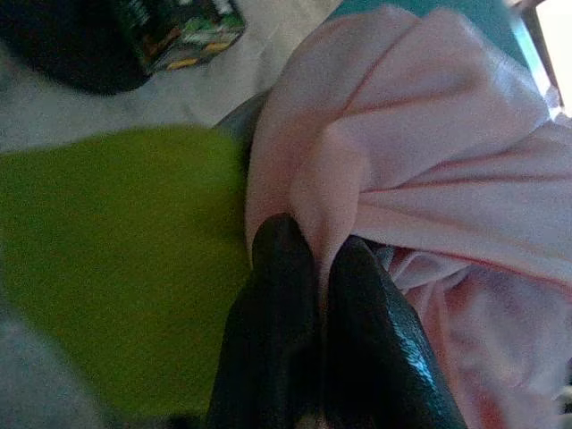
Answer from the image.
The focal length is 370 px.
Operator: Find the distance between the point at (482, 242) and the point at (323, 307).
[1] 2.0in [2] 3.9in [3] 1.1in [4] 7.5in
Robot: [1]
Operator: How far apart are the point at (292, 199) and the point at (276, 280) in real space, point to point?
[1] 1.0in [2] 0.6in
Robot: [1]
Operator: Report the depth value at the point at (502, 263).
[1] 3.7in [2] 7.0in
Robot: [1]
